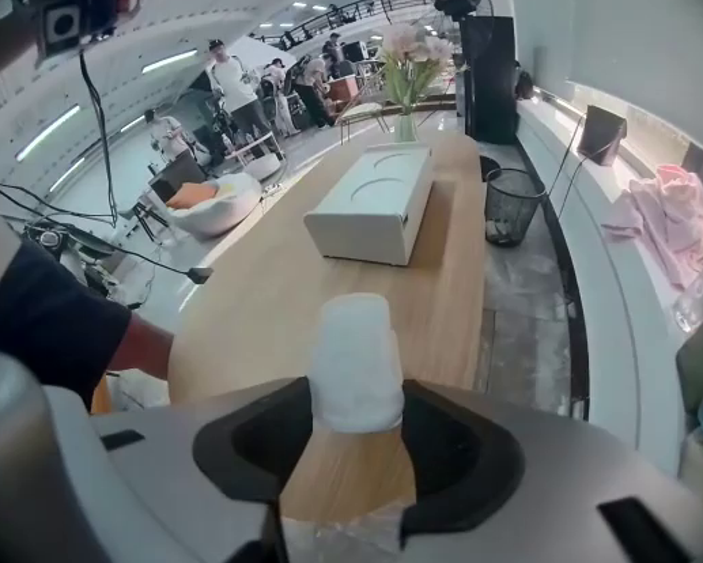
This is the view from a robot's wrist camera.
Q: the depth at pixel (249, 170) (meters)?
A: 2.119m
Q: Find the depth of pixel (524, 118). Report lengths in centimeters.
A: 99.3cm
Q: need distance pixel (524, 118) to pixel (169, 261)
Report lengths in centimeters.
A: 347.4cm
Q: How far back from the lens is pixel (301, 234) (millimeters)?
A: 393mm
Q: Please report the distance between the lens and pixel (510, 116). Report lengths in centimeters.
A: 115.7cm
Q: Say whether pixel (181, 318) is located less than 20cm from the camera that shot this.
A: no
